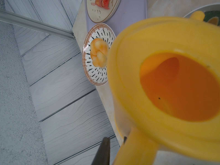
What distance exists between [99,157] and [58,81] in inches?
15.67

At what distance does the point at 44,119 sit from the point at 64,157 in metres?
0.128

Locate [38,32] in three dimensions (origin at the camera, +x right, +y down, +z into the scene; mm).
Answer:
(-339, -221, 469)

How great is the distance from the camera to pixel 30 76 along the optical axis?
13.99 inches

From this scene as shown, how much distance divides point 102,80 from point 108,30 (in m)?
0.160

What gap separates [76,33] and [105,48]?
277 mm

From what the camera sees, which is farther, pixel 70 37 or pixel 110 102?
pixel 70 37

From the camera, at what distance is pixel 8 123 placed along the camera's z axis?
258 millimetres

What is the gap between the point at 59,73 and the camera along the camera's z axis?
42.1 centimetres

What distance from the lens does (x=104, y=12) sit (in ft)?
1.120

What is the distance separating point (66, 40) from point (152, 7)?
0.466 meters

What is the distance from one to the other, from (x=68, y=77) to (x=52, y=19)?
0.294 metres

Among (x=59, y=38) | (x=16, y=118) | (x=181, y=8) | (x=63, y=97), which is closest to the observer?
(x=181, y=8)

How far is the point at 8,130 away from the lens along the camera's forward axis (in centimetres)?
25.1

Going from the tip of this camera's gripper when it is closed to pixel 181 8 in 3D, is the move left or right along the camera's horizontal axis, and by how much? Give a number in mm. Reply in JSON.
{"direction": "right", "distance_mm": 151}

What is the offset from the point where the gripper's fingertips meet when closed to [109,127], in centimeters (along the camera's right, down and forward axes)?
(-0.5, 14.3, 33.0)

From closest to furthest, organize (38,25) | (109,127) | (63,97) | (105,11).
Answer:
(105,11) < (63,97) < (109,127) < (38,25)

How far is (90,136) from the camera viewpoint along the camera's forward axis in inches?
13.99

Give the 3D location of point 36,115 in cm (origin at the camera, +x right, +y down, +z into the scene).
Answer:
(-23.6, 10.1, 30.2)

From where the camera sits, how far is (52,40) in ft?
1.609

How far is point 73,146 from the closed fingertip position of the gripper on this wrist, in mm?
295

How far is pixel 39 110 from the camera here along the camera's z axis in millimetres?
314

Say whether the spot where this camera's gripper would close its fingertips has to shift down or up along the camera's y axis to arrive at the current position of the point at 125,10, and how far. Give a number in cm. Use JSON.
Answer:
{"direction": "up", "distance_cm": 26.2}

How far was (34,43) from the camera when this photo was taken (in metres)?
0.431

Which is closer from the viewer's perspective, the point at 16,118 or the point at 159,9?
the point at 159,9

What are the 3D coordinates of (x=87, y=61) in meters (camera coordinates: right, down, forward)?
(-0.094, -0.083, 0.407)

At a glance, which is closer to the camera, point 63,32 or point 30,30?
point 30,30
